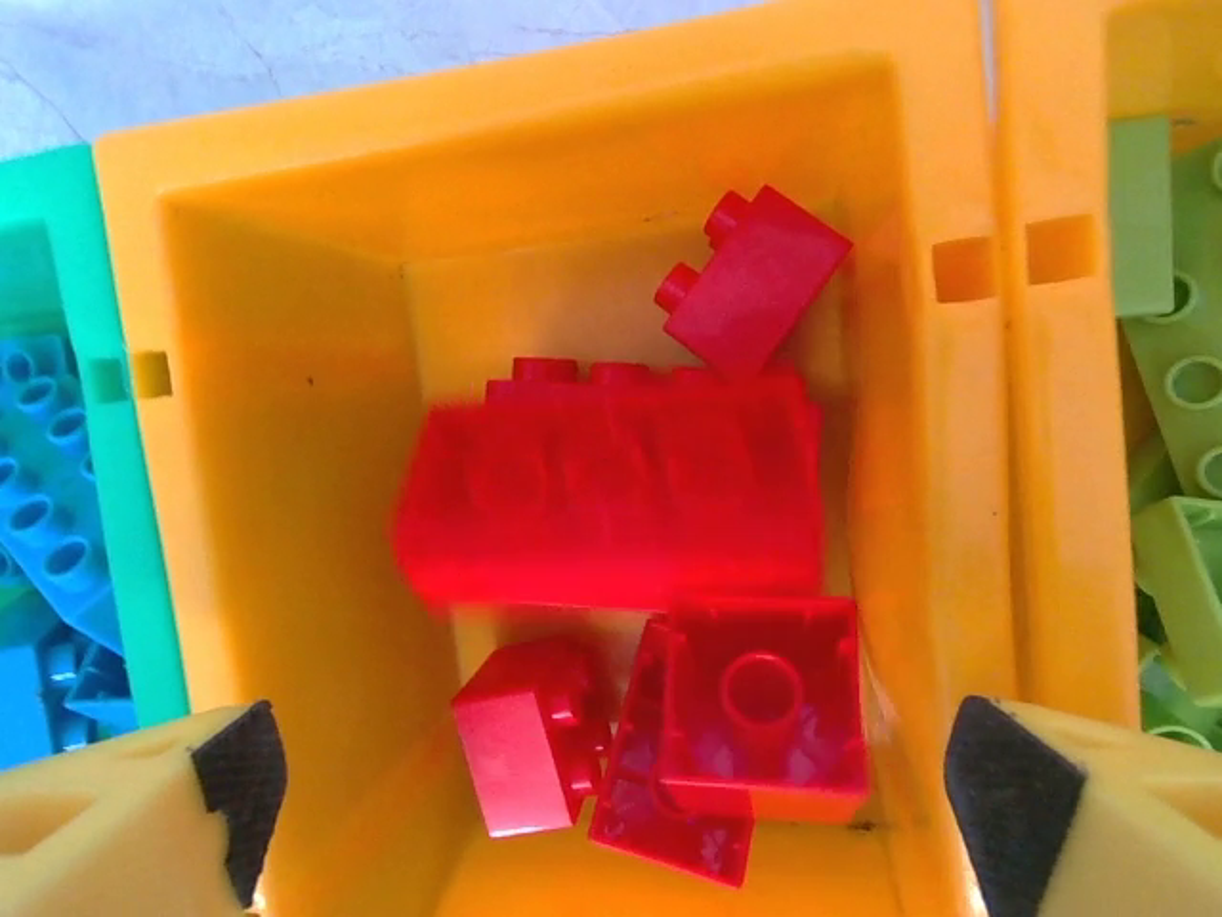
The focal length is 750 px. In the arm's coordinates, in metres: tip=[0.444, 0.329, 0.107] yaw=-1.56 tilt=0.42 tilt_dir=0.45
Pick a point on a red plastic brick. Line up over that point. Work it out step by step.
Red plastic brick: at (531, 707)
Spot straight below the gripper: (624, 718)
Error right in the image ~ -0.027 m
Error up in the image ~ -0.018 m
Image right, in the arm's axes = (cos(yaw), sin(yaw)) = (cos(-1.56), sin(-1.56)) = (0.011, -1.000)
Image up, in the arm's axes = (-sin(yaw), cos(yaw)) = (1.000, 0.011)
Move = error right * image right + error up * image up = -0.027 * (0.011, -1.000) + (-0.018) * (1.000, 0.011) = (-0.018, 0.027) m
New position = tip + move = (0.444, 0.329) + (-0.018, 0.027) = (0.426, 0.356) m
Distance to move = sqrt((-0.018)**2 + 0.027**2) = 0.032 m
Lined up before the move (within 0.02 m)? 0.032 >= 0.02, so no
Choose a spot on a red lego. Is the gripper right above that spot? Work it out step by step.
Red lego: at (736, 306)
Spot straight below the gripper: (624, 718)
Error right in the image ~ 0.014 m
Error up in the image ~ 0.060 m
Image right, in the arm's axes = (cos(yaw), sin(yaw)) = (cos(-1.56), sin(-1.56)) = (0.011, -1.000)
Image up, in the arm's axes = (-sin(yaw), cos(yaw)) = (1.000, 0.011)
Move = error right * image right + error up * image up = 0.014 * (0.011, -1.000) + 0.060 * (1.000, 0.011) = (0.060, -0.013) m
New position = tip + move = (0.444, 0.329) + (0.060, -0.013) = (0.504, 0.316) m
Distance to move = sqrt(0.060**2 + (-0.013)**2) = 0.061 m
Lined up (within 0.02 m)? 0.061 >= 0.02, so no
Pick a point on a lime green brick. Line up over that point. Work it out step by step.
Lime green brick: at (1138, 157)
Spot straight below the gripper: (624, 718)
Error right in the image ~ 0.078 m
Error up in the image ~ 0.081 m
Image right, in the arm's axes = (cos(yaw), sin(yaw)) = (cos(-1.56), sin(-1.56)) = (0.011, -1.000)
Image up, in the arm's axes = (-sin(yaw), cos(yaw)) = (1.000, 0.011)
Move = error right * image right + error up * image up = 0.078 * (0.011, -1.000) + 0.081 * (1.000, 0.011) = (0.082, -0.077) m
New position = tip + move = (0.444, 0.329) + (0.082, -0.077) = (0.526, 0.252) m
Distance to move = sqrt(0.082**2 + (-0.077)**2) = 0.112 m
Lined up before the move (within 0.02 m)? 0.112 >= 0.02, so no
